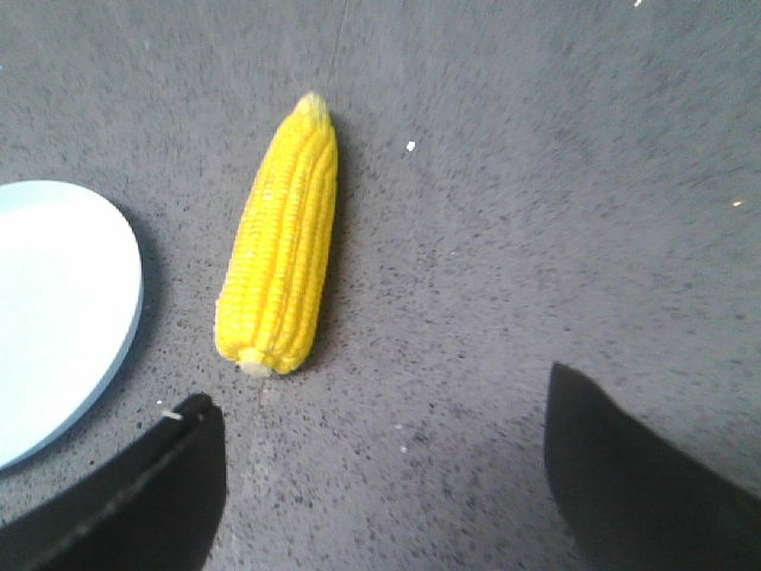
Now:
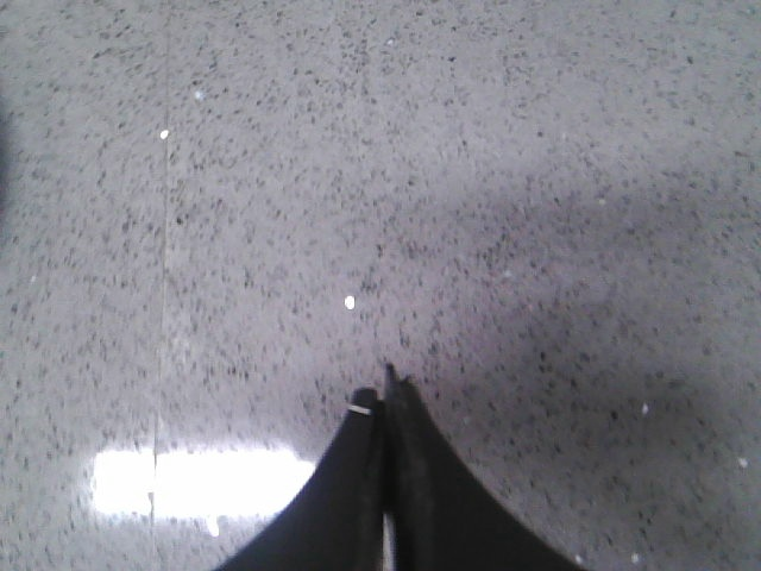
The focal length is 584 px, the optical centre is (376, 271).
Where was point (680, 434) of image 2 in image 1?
out of view
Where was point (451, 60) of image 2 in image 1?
[501, 266]
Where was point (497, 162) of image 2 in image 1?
[535, 347]
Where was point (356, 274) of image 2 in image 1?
[411, 425]
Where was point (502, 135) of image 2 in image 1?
[540, 326]
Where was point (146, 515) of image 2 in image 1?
out of view
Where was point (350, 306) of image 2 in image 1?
[404, 453]
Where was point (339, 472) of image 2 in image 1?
on the gripper
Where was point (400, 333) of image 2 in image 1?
[444, 483]
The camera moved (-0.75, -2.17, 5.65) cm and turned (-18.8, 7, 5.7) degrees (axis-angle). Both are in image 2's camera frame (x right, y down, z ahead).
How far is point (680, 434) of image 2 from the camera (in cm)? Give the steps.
In image 1: out of view, so can't triangulate
Depth by eye ≈ 21.6 cm
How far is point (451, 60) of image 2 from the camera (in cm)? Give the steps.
In image 1: (501, 266)
Lens distortion: small
Without the rotation = (501, 266) rotated by (18.8, -7, -5.7) degrees = (422, 59)
Disparity in x = 422 − 451 = -29 px
Pixels from centre = 422 − 376 = 46 px
Depth = (focal length × move right − pixels from centre × move ahead) ÷ disparity = (584 × (-0.75) − 46 × 5.65) ÷ (-29) = (-438 − 259.9) ÷ (-29) = -697.9 ÷ (-29) = 24.1 cm
